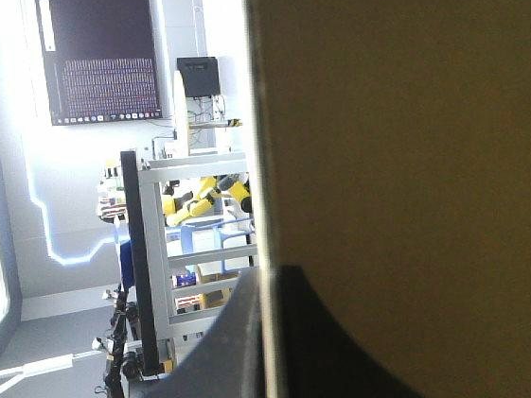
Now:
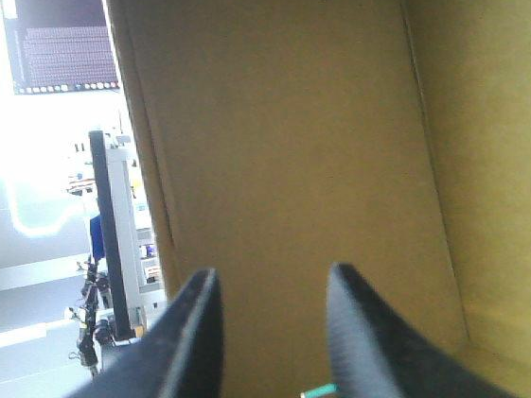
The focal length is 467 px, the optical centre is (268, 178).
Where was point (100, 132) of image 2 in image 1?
[133, 153]
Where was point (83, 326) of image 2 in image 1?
[110, 358]
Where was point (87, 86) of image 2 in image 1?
[122, 116]
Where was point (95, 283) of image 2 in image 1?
[124, 312]
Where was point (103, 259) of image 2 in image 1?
[133, 287]
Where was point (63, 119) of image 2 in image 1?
[99, 148]
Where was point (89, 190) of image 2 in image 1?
[121, 217]
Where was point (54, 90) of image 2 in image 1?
[90, 120]
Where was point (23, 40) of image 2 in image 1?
[61, 71]
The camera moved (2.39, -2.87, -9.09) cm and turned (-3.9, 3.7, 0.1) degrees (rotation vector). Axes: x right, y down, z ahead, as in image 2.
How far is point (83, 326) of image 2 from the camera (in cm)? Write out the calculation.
Match in image 1: (110, 358)
Lens distortion: small
Without the rotation = (110, 358) rotated by (3.9, -3.7, -0.1) degrees = (80, 326)
Shift in x = 80 - 83 = -3 px, too small to triangulate
Depth ~ 206.1 cm
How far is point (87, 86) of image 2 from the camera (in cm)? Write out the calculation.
Match in image 1: (122, 116)
Lens distortion: small
Without the rotation = (122, 116) rotated by (3.9, -3.7, -0.1) degrees = (86, 82)
Shift in y = 82 - 86 = -4 px, too small to triangulate
Depth ~ 467.9 cm
